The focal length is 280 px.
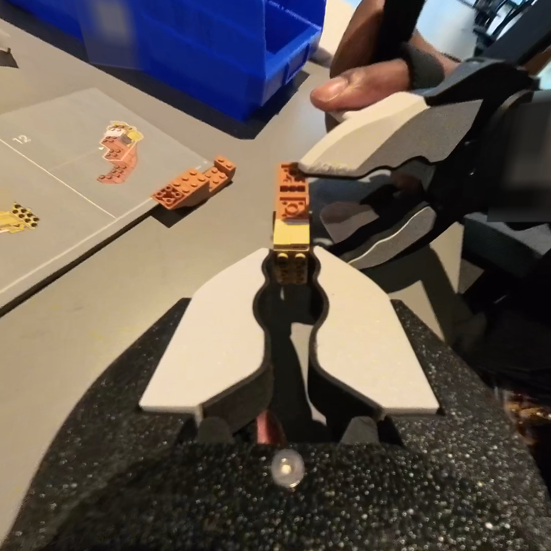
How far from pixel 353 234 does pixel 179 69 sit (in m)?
0.245

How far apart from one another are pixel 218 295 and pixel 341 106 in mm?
102

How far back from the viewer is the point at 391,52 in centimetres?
13.9

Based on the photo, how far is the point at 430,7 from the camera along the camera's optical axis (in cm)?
123.9

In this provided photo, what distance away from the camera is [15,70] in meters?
0.246

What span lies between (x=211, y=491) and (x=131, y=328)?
0.134m

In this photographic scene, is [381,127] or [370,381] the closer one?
[370,381]

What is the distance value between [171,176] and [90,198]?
0.187 feet

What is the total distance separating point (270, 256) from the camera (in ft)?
0.399

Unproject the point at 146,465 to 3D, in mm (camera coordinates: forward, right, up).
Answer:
(51, -22, -33)

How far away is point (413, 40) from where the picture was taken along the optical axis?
139 mm

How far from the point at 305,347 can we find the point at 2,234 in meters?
0.184

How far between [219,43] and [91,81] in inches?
4.80

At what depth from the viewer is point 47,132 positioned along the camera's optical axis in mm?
215

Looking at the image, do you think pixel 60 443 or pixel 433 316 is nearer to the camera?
pixel 60 443

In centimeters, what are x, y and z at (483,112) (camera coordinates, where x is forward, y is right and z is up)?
(13.2, 10.1, 7.9)

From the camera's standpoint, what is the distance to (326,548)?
40 mm

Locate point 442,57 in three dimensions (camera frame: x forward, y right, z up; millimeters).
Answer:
(142, 87, 114)

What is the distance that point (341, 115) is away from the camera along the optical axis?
0.427 feet

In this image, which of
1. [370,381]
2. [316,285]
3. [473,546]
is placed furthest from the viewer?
[316,285]

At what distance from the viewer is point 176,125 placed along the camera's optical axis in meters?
0.265

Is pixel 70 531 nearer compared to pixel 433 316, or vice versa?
pixel 70 531

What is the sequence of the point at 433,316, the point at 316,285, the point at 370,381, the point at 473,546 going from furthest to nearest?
the point at 433,316 → the point at 316,285 → the point at 370,381 → the point at 473,546
